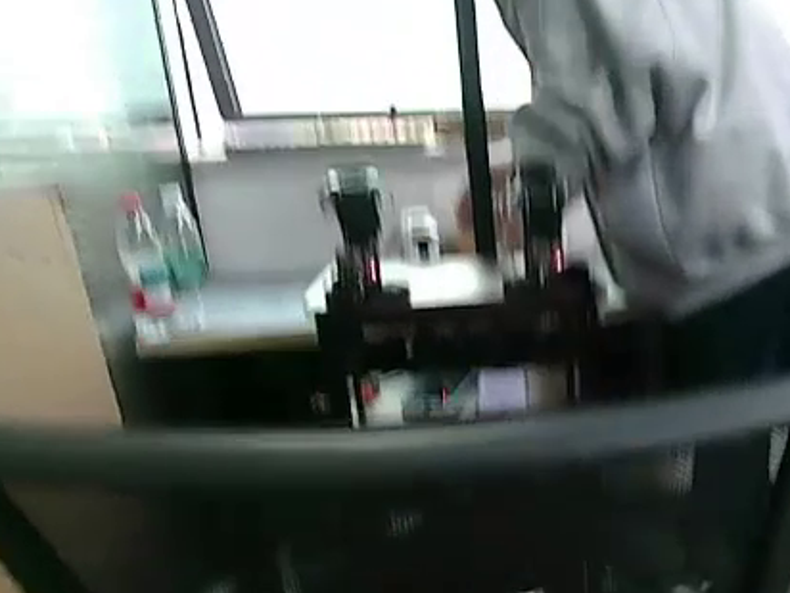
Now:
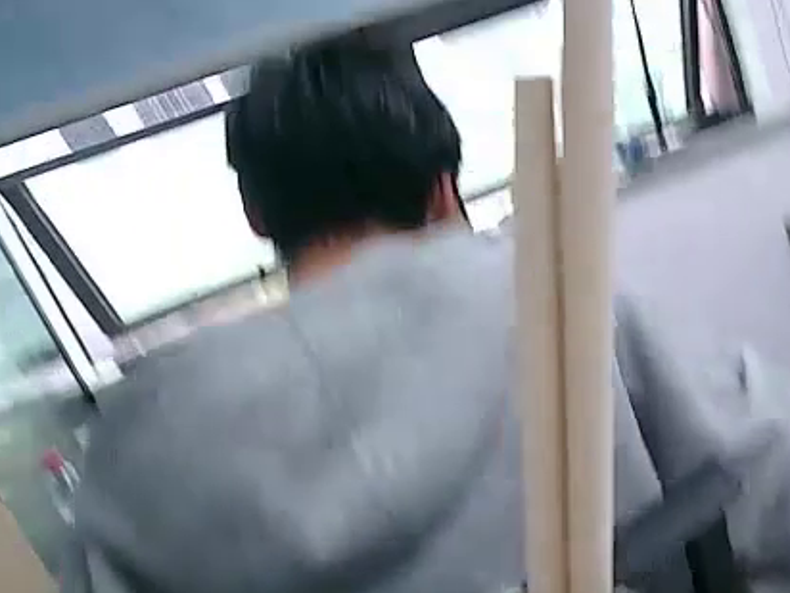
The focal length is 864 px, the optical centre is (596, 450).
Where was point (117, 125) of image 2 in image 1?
out of view
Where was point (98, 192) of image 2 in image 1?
out of view
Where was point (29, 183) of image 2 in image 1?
out of view
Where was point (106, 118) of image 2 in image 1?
out of view
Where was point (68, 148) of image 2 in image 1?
out of view
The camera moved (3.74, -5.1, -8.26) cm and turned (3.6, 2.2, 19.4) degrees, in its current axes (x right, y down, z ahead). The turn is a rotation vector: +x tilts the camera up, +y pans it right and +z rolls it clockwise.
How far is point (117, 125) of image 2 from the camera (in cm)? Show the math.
Same point in image 1: out of view, so can't triangulate
Depth by eye ~ 178.5 cm
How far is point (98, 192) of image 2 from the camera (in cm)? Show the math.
Same point in image 1: out of view, so can't triangulate
Depth by eye ~ 179.8 cm
